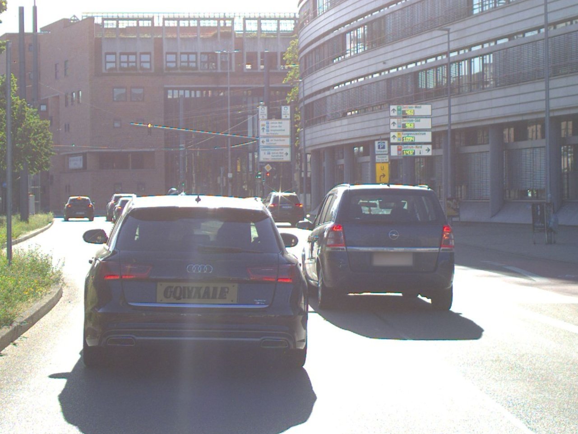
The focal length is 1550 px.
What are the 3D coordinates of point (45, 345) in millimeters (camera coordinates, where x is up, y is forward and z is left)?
(-1267, 15362, 2420)

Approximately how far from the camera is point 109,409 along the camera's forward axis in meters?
10.9

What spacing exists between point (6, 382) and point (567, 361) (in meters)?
5.42

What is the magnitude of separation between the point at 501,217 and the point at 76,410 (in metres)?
57.0

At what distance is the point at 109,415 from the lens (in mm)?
10721

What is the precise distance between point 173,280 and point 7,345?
3116 millimetres

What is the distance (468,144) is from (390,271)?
53.6m

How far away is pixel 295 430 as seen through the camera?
33.4 ft

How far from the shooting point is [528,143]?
214 ft

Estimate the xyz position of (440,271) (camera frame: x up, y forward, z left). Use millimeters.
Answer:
(-662, 19017, -1857)

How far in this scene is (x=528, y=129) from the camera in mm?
65963

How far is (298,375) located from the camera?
12313 mm

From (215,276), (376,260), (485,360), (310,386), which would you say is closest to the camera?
(215,276)

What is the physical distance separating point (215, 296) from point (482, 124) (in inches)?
2246

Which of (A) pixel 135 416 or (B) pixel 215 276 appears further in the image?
(B) pixel 215 276

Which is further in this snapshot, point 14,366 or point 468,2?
point 468,2

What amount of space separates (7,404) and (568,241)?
38.0m

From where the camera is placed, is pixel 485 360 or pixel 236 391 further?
pixel 485 360

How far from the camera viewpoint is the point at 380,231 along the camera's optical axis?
1891cm

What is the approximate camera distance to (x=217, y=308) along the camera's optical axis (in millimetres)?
11626

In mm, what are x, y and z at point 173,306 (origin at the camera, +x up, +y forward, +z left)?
(-648, 11262, 840)

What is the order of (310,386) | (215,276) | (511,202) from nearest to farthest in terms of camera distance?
(215,276), (310,386), (511,202)

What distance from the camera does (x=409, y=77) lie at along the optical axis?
77.7 m
